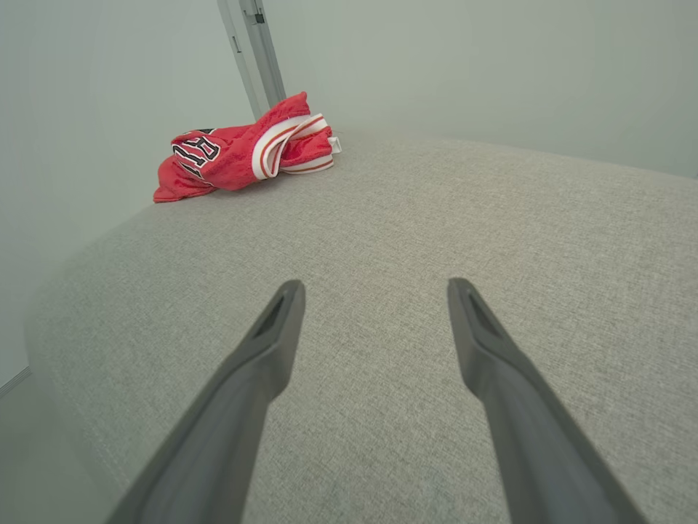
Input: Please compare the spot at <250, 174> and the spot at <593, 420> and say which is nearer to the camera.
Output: Should be the spot at <593, 420>.
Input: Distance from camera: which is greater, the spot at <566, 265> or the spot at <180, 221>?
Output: The spot at <180, 221>, it's more distant.
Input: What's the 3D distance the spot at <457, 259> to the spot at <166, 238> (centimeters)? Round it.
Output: Close to 30 cm.
